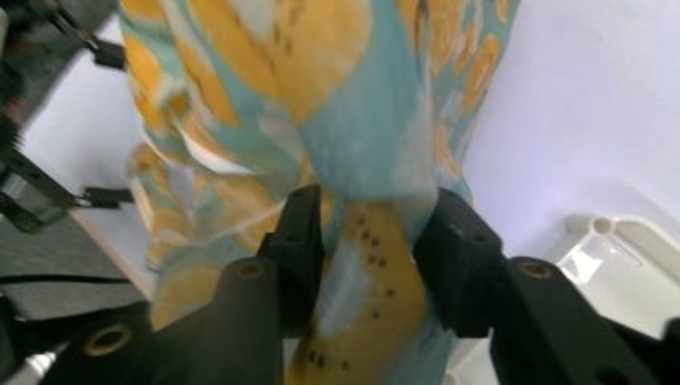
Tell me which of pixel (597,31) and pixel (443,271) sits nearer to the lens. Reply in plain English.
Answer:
Pixel (443,271).
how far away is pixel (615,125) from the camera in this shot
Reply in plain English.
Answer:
Roughly 11.3 inches.
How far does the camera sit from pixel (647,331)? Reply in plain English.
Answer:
About 10.8 inches from the camera.
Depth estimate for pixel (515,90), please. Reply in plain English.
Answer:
11.7 inches, roughly.
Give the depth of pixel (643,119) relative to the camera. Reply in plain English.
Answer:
Estimated at 11.1 inches.
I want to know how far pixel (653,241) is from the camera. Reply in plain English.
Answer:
It's roughly 9.9 inches from the lens.
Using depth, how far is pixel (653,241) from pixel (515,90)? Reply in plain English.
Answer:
Estimated: 6.0 inches.
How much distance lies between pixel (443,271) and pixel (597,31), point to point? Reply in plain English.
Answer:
Roughly 12.6 inches.
